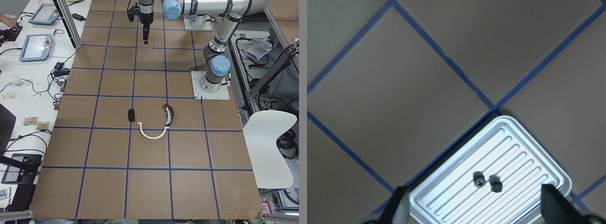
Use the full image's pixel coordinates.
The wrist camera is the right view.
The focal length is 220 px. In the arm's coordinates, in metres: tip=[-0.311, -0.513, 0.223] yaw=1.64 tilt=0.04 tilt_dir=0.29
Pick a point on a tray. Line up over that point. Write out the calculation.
Tray: pixel (507, 140)
Going straight down, the gripper lands at: (463, 125)
Gap right in the image ~ 0.076 m
Gap up in the image ~ -0.027 m
Image right, in the arm's axes = (cos(yaw), sin(yaw)) = (cos(1.64), sin(1.64)) = (-0.069, 0.998)
Image up, in the arm's axes = (-sin(yaw), cos(yaw)) = (-0.998, -0.069)
Move = gap right * image right + gap up * image up = 0.076 * (-0.069, 0.998) + (-0.027) * (-0.998, -0.069) = (0.022, 0.078) m
New position = tip + move = (-0.311, -0.513) + (0.022, 0.078) = (-0.289, -0.435) m
Distance to move = sqrt(0.022**2 + 0.078**2) = 0.081 m
Lined up before moving (within 0.02 m)? 0.081 >= 0.02, so no
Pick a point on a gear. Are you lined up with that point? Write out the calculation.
Gear: pixel (479, 178)
Going straight down, the gripper lands at: (463, 125)
Gap right in the image ~ 0.025 m
Gap up in the image ~ -0.096 m
Image right, in the arm's axes = (cos(yaw), sin(yaw)) = (cos(1.64), sin(1.64)) = (-0.069, 0.998)
Image up, in the arm's axes = (-sin(yaw), cos(yaw)) = (-0.998, -0.069)
Move = gap right * image right + gap up * image up = 0.025 * (-0.069, 0.998) + (-0.096) * (-0.998, -0.069) = (0.094, 0.032) m
New position = tip + move = (-0.311, -0.513) + (0.094, 0.032) = (-0.217, -0.481) m
Distance to move = sqrt(0.094**2 + 0.032**2) = 0.099 m
Lined up (within 0.02 m)? 0.099 >= 0.02, so no
